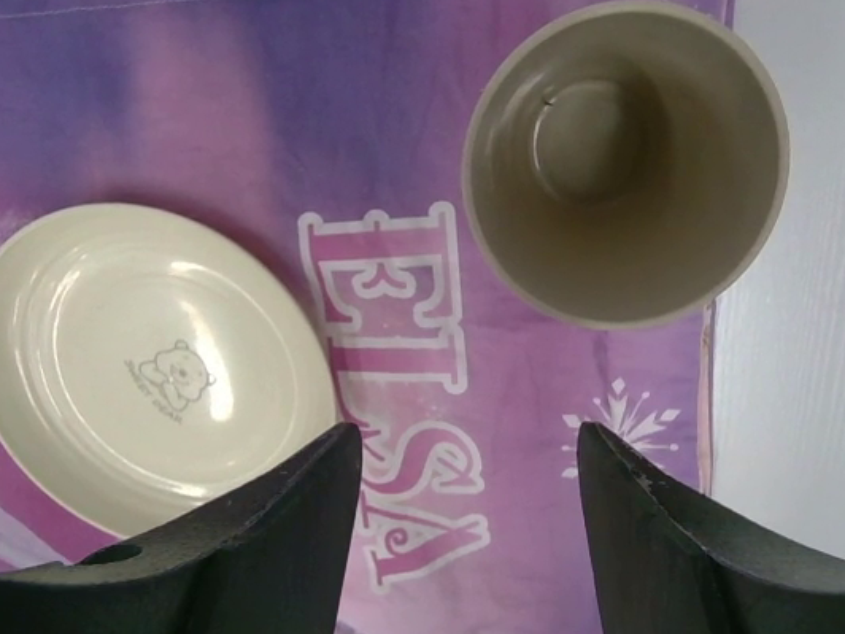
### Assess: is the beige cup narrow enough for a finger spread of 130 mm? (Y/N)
Y

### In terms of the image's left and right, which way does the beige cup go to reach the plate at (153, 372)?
left

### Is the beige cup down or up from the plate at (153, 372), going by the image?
up

